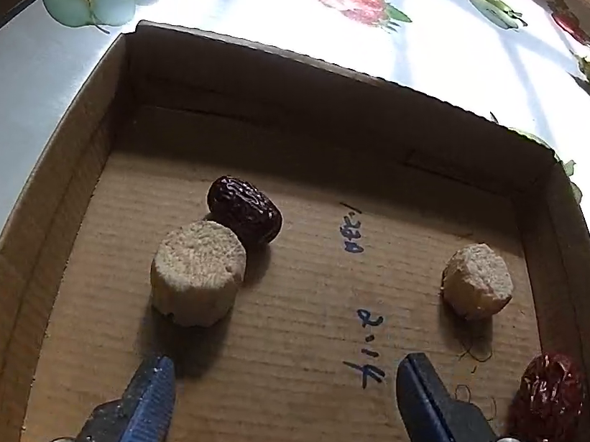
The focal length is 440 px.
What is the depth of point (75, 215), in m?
0.137
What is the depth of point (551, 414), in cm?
12.6
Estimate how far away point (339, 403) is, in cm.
13.2
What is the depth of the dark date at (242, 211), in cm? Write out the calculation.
Actual span: about 2.8 cm
Endpoints: (211, 185), (274, 238)
Apparent span = sqrt((274 - 211)^2 + (238 - 185)^2) = 82 px
Distance = focal length * actual span / apparent span = 440 * 2.8 / 82 = 15.0 cm
